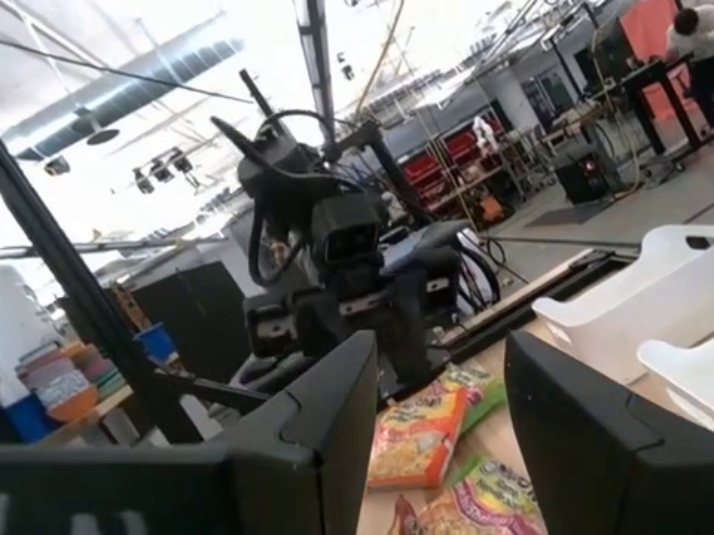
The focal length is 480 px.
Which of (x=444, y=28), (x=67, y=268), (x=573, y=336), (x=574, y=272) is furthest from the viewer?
(x=444, y=28)

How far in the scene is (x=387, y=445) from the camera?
1.860 ft

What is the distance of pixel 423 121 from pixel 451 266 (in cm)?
497.7

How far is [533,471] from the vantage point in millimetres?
85

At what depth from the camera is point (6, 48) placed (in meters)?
3.498

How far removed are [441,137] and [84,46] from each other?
327.0 cm

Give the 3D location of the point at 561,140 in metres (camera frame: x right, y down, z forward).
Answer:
(2.086, -1.293, 4.713)

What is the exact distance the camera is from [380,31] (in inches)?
185.16

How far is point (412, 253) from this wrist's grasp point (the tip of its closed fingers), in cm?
32.8

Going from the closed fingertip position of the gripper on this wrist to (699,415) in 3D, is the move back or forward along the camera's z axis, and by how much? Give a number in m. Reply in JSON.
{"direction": "forward", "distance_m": 0.187}

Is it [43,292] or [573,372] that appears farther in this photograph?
[43,292]

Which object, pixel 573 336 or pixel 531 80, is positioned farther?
pixel 531 80

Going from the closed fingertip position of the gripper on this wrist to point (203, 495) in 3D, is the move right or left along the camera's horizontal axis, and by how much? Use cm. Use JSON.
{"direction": "left", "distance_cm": 3.1}

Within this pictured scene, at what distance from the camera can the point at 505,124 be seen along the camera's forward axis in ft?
16.649

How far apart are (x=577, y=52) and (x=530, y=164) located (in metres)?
1.221

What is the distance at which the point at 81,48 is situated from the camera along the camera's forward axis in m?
3.793

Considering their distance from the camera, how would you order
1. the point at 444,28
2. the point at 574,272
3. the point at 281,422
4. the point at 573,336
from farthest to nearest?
the point at 444,28 > the point at 574,272 > the point at 573,336 > the point at 281,422

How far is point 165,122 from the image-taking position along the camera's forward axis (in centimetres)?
471.0

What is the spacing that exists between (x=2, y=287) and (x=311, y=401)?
4038 mm

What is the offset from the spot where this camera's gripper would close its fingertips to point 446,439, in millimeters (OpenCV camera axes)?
(81, 172, 416)

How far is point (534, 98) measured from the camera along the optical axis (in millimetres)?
4923

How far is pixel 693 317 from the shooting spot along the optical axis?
0.466m

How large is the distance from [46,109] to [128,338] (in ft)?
13.203

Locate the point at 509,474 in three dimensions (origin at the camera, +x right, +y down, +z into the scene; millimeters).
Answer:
(132, 179, 400)

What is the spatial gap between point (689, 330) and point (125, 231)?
5.033 meters

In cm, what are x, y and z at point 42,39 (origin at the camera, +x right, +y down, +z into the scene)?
(-225.5, -164.4, 361.9)

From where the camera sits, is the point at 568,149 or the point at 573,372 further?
the point at 568,149
